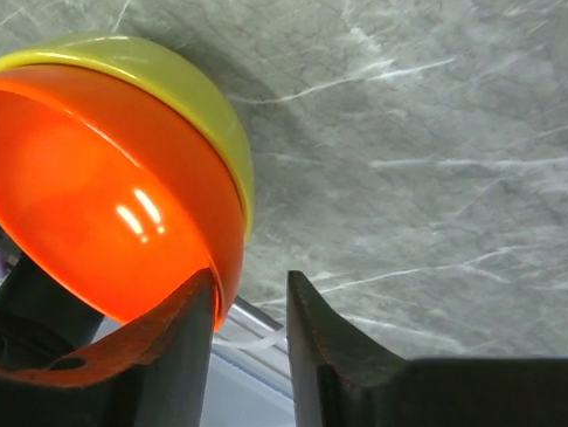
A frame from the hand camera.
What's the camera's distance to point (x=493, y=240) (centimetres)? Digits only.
23.3
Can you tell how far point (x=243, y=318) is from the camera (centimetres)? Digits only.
32.3
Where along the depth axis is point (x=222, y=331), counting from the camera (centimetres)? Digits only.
33.9
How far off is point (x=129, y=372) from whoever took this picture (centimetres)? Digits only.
6.6
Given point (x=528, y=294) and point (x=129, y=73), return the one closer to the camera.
point (x=129, y=73)
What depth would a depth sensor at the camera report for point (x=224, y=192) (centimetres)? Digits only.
13.9
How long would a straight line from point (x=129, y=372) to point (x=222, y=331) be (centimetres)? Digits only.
28.1
